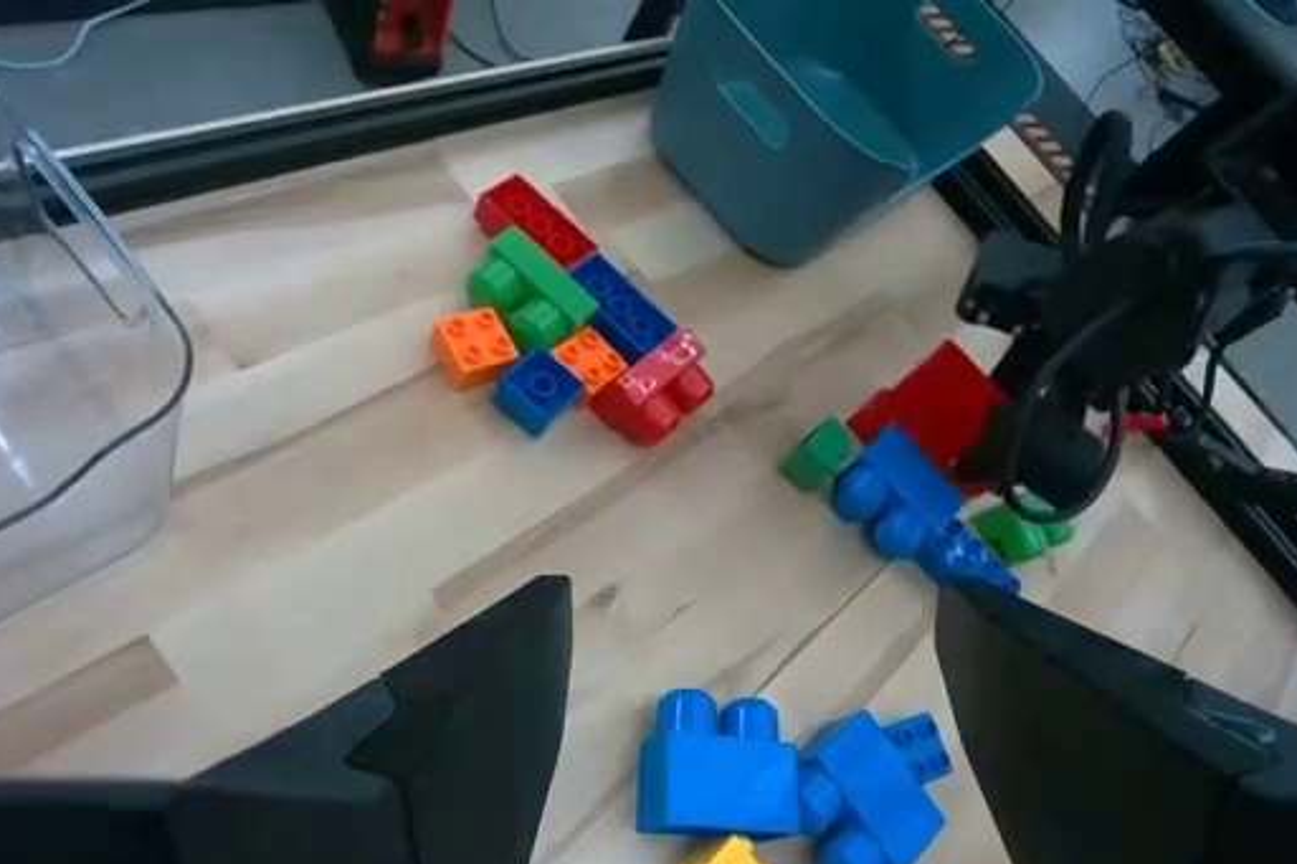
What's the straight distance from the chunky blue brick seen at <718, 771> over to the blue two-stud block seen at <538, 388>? 7.9 inches
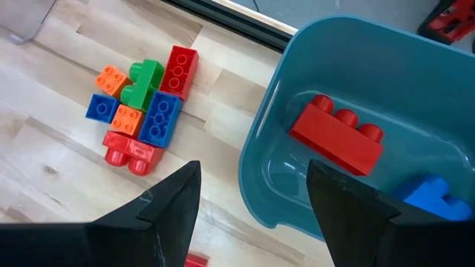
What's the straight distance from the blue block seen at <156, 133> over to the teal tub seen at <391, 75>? 10.5 inches
